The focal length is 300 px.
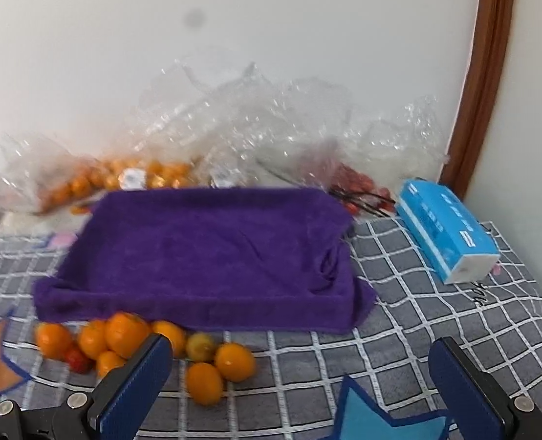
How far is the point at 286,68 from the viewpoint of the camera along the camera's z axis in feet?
1.597

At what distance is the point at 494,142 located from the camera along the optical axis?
0.477 m

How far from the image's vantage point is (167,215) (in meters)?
0.417

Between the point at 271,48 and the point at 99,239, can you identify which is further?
the point at 271,48

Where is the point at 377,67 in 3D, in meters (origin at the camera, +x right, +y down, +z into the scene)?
(0.190, -0.291, 0.490)

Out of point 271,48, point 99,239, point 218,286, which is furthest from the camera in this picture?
point 271,48

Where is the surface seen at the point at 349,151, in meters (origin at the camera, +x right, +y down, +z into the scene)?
(0.137, -0.124, 0.514)

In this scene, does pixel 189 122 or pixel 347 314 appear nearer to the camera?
pixel 347 314

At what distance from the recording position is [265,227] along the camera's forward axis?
1.332 feet

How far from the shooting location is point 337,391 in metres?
0.221

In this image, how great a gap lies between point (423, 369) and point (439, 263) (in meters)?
0.150

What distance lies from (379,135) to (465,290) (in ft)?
1.027

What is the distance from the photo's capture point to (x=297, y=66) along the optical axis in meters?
0.486

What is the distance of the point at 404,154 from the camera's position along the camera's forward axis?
0.488m

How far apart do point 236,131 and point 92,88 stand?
0.314 metres

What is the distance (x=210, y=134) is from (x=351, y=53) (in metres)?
0.288

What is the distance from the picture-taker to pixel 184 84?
41.0 cm
